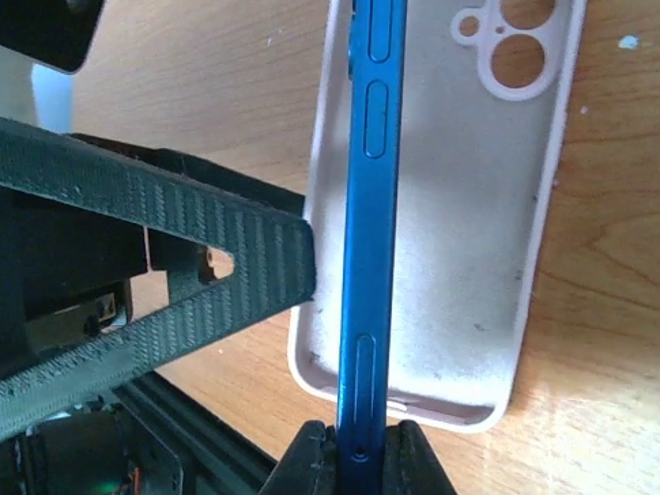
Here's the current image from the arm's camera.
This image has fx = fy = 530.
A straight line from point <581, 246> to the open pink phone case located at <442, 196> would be 5.5 centimetres long.
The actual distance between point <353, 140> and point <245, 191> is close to 12.0 centimetres.
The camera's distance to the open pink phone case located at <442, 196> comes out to 19.4 centimetres.
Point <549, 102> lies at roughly 16.2 centimetres from the camera.
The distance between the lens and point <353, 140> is 7.9 centimetres.
